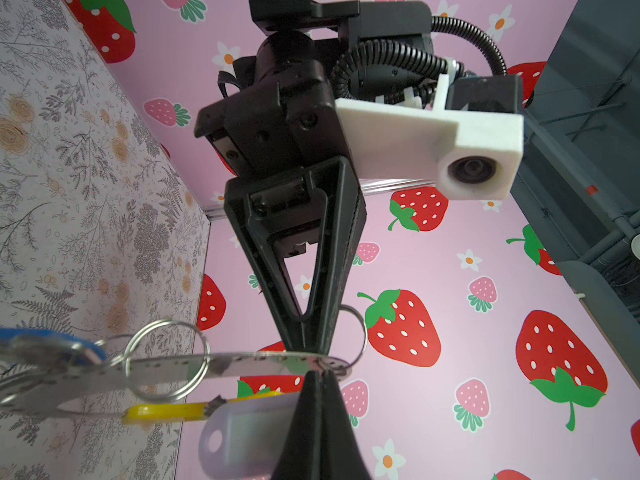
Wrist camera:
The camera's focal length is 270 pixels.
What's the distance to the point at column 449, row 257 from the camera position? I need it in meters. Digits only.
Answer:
0.757
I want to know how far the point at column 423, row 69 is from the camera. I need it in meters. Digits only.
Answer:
0.142
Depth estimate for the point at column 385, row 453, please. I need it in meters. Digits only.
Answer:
0.544
